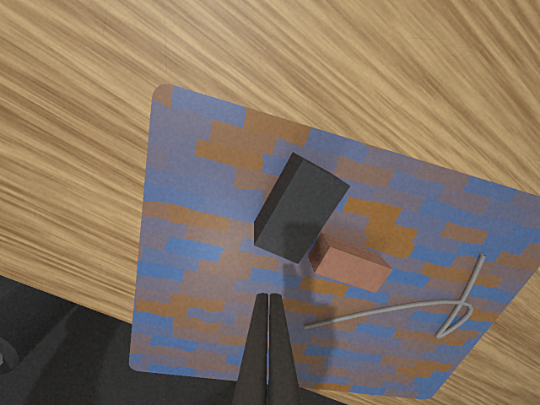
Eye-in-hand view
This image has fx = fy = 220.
Query: L/R offset to the block at x=297, y=208 from the tips?
Result: 26 mm to the right, roughly.
Query: Tell me if the tool tip is pointed at point x=307, y=138 with no more than 40 mm of miss. Yes or no?
Result: No.
Query: need to line up on point x=83, y=127, how much each way
Result: Shift 187 mm to the left and 75 mm up.
Query: What distance lies between the block at x=348, y=263 and the tips of the gripper?
Result: I estimate 174 mm.
